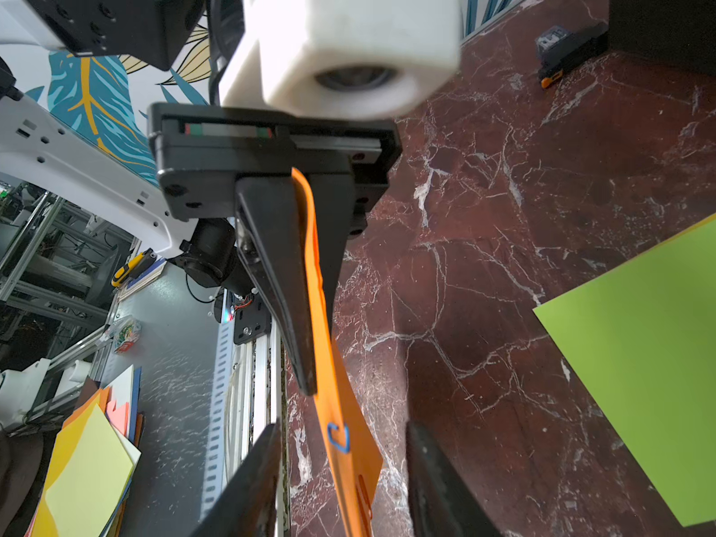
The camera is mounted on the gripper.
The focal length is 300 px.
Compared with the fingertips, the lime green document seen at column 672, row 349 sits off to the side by 24 centimetres to the right.
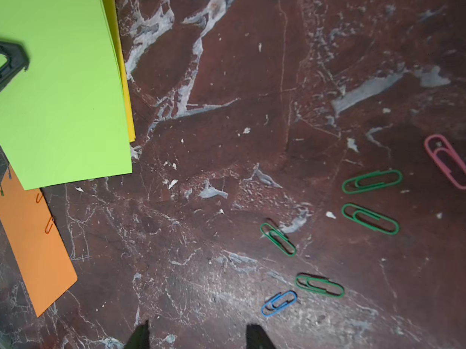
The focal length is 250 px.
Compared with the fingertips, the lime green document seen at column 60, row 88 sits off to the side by 13 centimetres to the left.
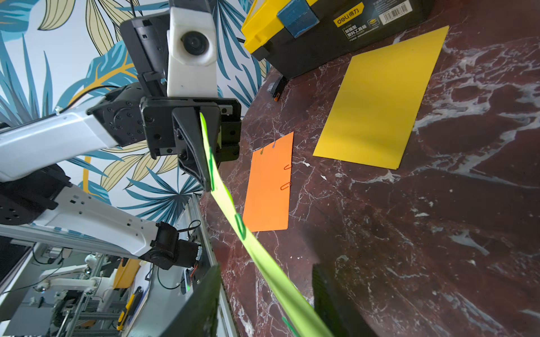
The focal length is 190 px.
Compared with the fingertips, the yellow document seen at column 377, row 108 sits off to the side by 18 centimetres to the right.
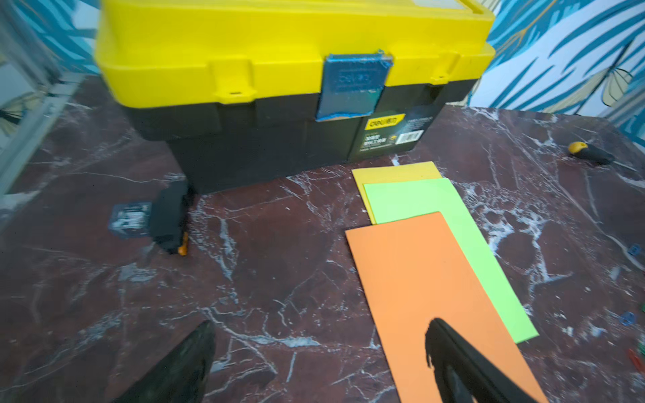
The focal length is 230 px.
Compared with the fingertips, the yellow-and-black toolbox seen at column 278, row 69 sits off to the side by 3 centimetres to the left.
